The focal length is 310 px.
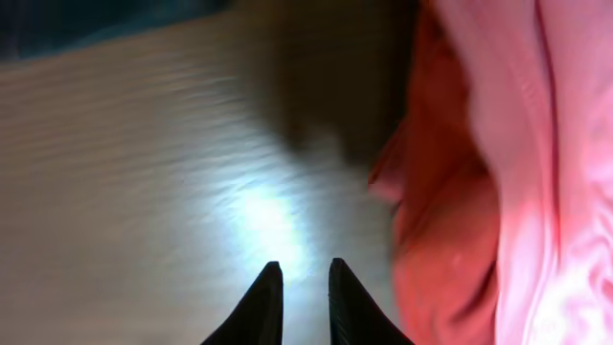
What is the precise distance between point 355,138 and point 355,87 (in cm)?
1.8

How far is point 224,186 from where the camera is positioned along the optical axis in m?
0.122

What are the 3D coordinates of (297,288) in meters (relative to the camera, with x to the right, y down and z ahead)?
(-0.003, 0.053, 0.141)

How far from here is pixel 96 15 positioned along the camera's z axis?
3.97 inches

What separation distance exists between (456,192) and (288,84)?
6.8 cm

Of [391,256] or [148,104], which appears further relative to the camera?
[391,256]

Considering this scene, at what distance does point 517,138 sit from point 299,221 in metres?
0.083

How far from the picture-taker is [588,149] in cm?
10.5

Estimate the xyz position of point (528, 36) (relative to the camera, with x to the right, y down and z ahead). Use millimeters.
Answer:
(69, -41, 95)

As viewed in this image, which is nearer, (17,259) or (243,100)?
(243,100)

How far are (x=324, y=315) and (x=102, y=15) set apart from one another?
14.9 cm

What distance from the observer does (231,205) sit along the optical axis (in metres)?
0.125

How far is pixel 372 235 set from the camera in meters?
0.130

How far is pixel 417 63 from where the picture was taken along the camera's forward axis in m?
0.103

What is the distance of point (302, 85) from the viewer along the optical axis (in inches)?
4.24

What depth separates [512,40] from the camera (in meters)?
0.095

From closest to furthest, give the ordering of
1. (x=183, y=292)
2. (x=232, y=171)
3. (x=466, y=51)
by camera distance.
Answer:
(x=466, y=51), (x=232, y=171), (x=183, y=292)
